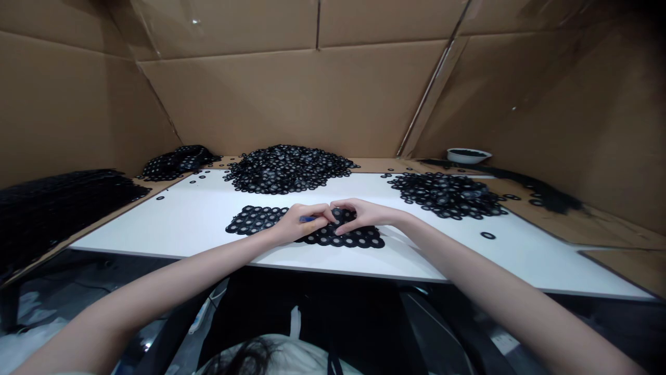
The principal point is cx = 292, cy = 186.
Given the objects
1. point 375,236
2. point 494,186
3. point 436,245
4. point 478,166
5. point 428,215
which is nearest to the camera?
point 436,245

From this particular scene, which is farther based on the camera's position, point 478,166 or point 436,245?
point 478,166

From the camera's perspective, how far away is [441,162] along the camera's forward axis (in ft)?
1.960

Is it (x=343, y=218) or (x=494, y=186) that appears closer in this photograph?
(x=343, y=218)

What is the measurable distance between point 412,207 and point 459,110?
0.482 metres

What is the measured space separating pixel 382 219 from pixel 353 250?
0.084 metres

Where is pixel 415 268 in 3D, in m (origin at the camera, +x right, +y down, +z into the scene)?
(0.181, 0.161, 0.240)

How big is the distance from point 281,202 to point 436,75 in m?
0.664

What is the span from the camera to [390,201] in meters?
0.408

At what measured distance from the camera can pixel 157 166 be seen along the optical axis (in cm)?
55.7

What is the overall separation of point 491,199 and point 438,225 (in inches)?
6.71

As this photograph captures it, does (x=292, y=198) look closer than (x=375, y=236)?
No

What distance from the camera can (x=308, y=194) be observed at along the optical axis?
0.447 m

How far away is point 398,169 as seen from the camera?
57.1cm

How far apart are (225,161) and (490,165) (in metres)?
0.979

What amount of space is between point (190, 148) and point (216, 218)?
1.617 ft

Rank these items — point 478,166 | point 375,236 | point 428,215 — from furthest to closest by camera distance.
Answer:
point 478,166, point 428,215, point 375,236

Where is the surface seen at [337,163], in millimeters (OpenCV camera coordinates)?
(156, -108, 581)

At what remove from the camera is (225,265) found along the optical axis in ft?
0.758

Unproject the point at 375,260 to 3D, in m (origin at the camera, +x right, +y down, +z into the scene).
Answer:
(0.129, 0.154, 0.255)

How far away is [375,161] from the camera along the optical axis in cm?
64.5

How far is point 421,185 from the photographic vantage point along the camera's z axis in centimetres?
42.3

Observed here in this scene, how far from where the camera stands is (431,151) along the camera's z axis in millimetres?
605
